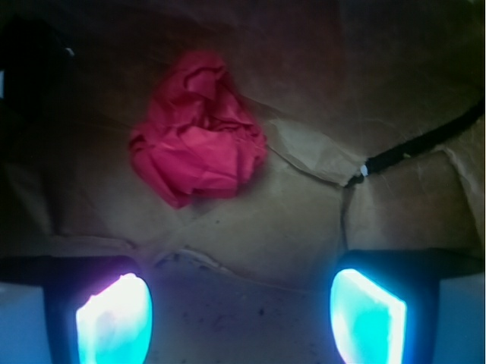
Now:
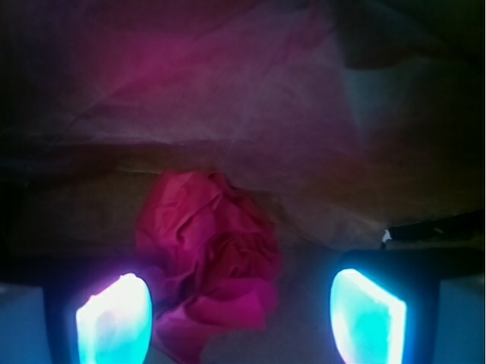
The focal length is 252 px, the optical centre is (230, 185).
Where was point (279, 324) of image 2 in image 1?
[252, 221]
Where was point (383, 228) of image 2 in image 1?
[362, 161]
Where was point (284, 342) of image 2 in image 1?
[252, 235]
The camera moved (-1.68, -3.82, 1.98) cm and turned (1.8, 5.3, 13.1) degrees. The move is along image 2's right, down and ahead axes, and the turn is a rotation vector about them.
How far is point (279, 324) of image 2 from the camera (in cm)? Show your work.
Same point in image 1: (252, 221)
Lens distortion: small
Without the rotation = (252, 221) rotated by (-1.8, -5.3, -13.1) degrees = (237, 226)
Shift in y = 226 - 324 = -98 px
Pixels from centre = 226 - 185 = 41 px
Depth = (focal length * move down - pixels from centre * move ahead) / shift = (252 * (-3.82) - 41 * 1.98) / (-98) = (-962.64 - 81.18) / (-98) = -1043.82 / (-98) = 10.7 cm
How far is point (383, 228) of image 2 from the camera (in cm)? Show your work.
Same point in image 1: (362, 161)
Lens distortion: too large to triangulate
Depth by eye ~ 10.4 cm
